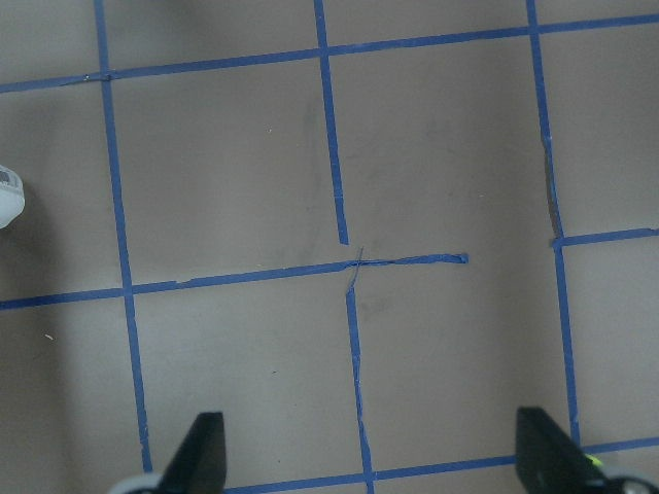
Query: How far is the point at (x=401, y=275) away from the point at (x=615, y=445) (centimetres)? Just the number.
Result: 31.6
Query: How far is the point at (x=451, y=72) away from the point at (x=88, y=186) (centimetres)? Just the number.
Result: 42.5
Query: What distance separates the point at (x=564, y=144) from the point at (x=193, y=236) (centimetres)? Just the number.
Result: 43.0
Query: Estimate the distance from the camera to the point at (x=401, y=275). I need it in centimetres. Just the number.
Result: 53.9
Query: Give me the depth of the point at (x=88, y=186). I need it in centimetres. Just the number.
Result: 53.2
Query: Less than 27 centimeters from the camera: is that where the point at (x=564, y=144) is? Write 1 for yes and 0 for no.
Result: 0
Query: What distance separates the point at (x=75, y=403) from the camera (centimetres)? Just the number.
Result: 53.7
Query: Depth estimate for the point at (x=193, y=236), please. I need it in centimetres. Just the number.
Result: 53.5
